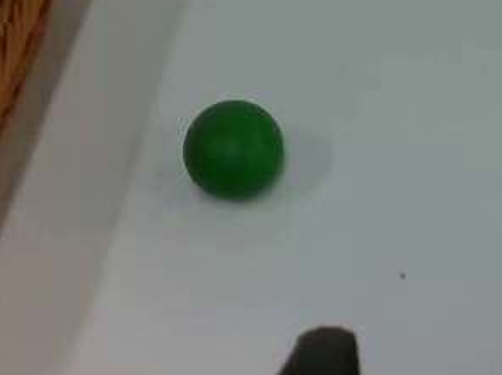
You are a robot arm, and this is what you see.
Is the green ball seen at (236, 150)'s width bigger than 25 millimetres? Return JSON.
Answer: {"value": true}
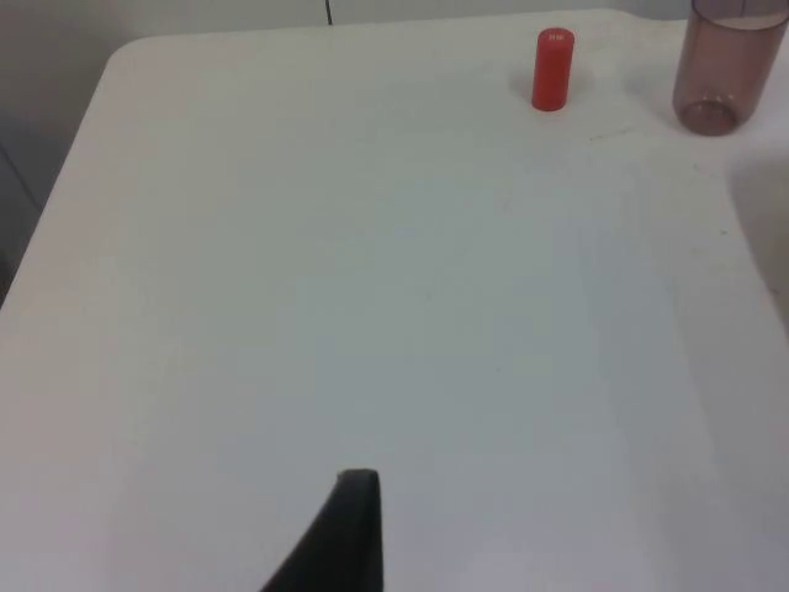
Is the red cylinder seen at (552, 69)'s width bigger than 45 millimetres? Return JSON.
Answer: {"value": false}
